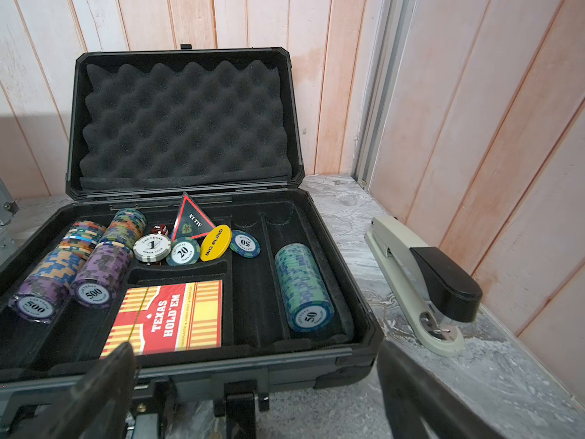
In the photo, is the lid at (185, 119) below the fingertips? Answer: No.
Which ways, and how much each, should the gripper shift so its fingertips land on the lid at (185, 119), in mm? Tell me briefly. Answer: Travel 117 mm to the left, 43 mm up and 344 mm forward.
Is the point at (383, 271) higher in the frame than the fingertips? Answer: Yes.
